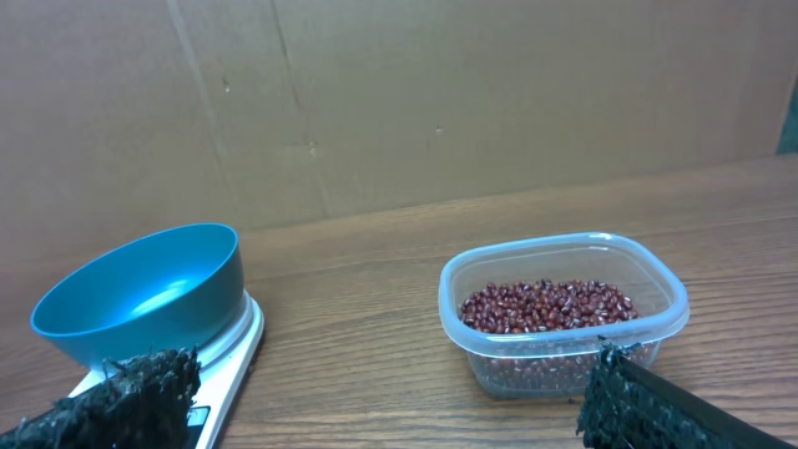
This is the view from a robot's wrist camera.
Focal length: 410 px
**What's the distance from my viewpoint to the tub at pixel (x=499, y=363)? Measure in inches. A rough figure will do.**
Its depth is about 10in.

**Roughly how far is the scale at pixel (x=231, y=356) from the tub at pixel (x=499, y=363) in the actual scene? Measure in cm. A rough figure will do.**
That's roughly 23cm.

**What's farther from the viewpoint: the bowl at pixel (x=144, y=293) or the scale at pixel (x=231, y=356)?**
The more distant is the bowl.

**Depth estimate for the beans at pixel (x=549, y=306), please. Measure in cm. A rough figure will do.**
31cm from the camera.

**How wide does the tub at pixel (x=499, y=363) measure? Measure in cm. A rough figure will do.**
roughly 15cm

